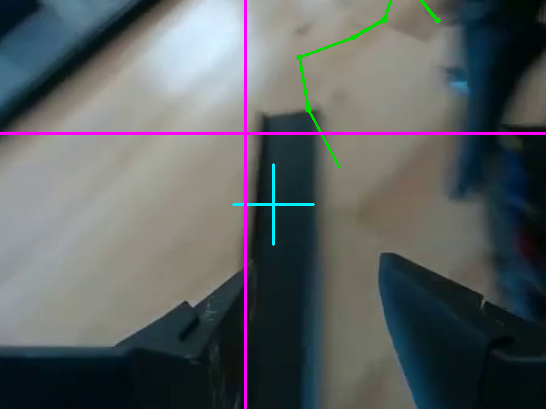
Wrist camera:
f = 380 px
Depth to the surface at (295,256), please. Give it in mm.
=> 261 millimetres
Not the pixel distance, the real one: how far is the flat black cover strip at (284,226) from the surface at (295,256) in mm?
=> 25 millimetres
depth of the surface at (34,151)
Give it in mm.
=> 411 millimetres
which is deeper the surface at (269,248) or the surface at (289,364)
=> the surface at (269,248)
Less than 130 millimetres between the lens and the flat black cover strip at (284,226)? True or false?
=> false
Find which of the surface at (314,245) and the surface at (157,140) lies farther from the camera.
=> the surface at (157,140)
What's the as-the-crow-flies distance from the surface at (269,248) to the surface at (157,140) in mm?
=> 166 millimetres
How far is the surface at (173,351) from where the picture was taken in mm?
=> 56 millimetres
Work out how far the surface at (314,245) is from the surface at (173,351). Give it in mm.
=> 211 millimetres
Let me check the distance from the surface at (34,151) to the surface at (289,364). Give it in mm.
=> 358 millimetres
